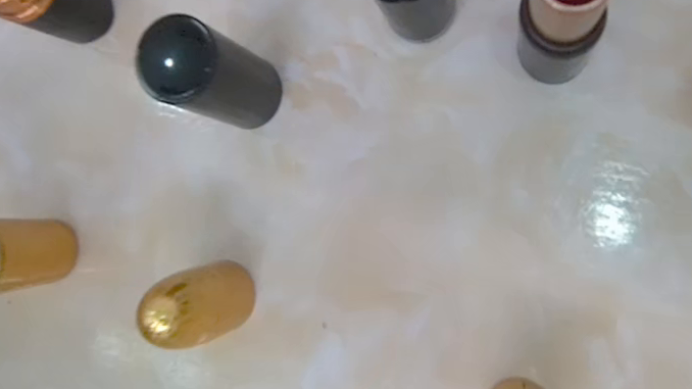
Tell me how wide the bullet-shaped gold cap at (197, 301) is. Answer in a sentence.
A grasp on the bullet-shaped gold cap at (197, 301) requires a jaw opening of about 1.8 centimeters.

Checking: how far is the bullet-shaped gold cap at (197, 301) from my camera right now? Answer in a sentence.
The camera is separated from the bullet-shaped gold cap at (197, 301) by 16.8 centimeters.

